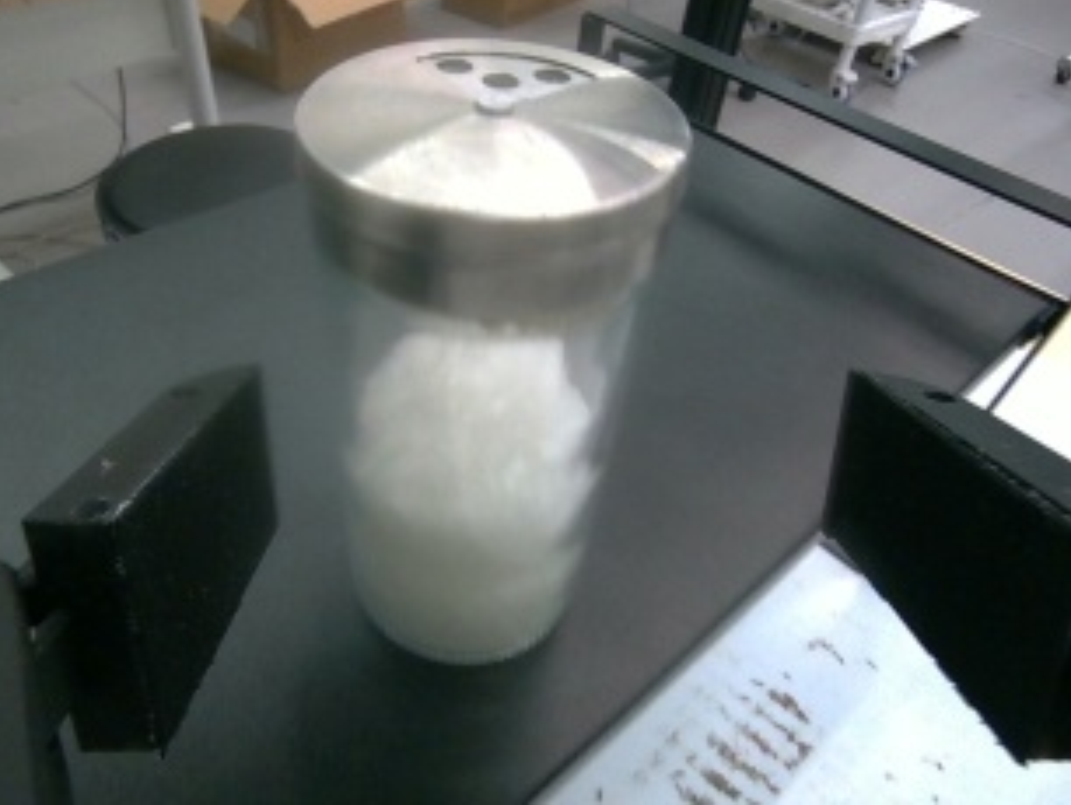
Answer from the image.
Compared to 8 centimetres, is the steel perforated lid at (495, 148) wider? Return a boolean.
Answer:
false
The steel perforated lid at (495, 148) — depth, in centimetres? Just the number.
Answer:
8.6
